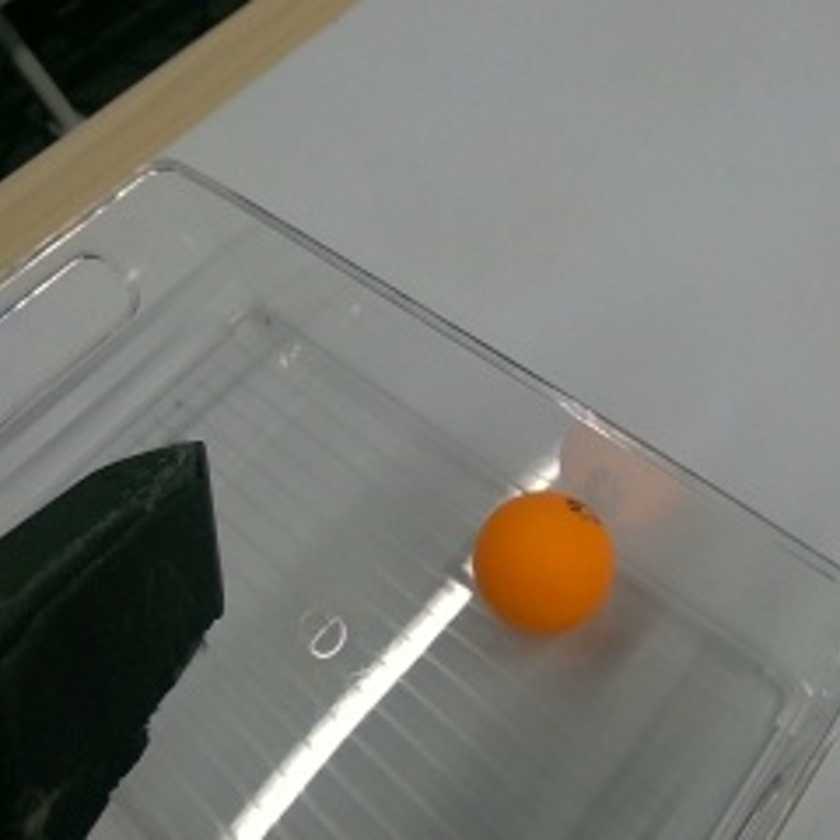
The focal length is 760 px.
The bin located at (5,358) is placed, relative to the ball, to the left in this shot.
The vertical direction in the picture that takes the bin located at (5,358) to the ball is down.
